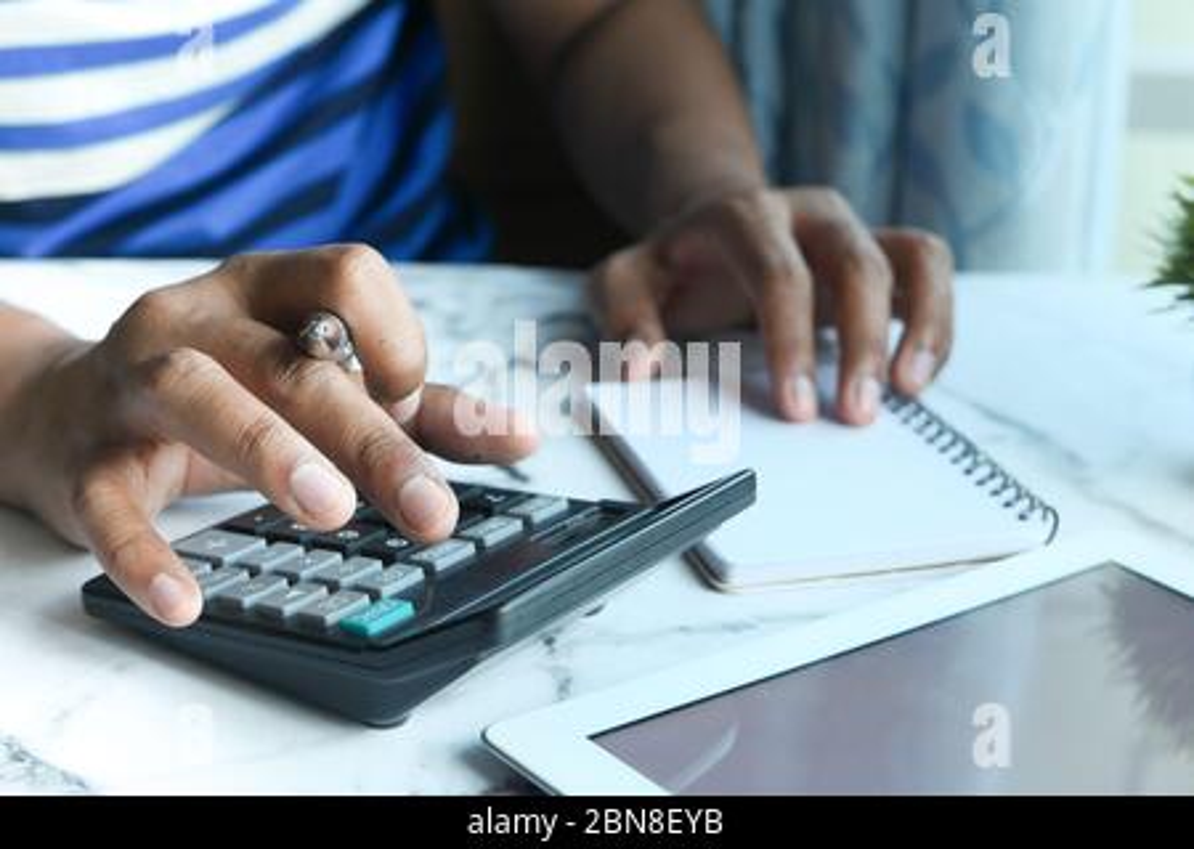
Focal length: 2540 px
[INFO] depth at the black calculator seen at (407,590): 25in
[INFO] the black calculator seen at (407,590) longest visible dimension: 7in
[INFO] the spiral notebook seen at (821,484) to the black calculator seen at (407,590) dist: 6in
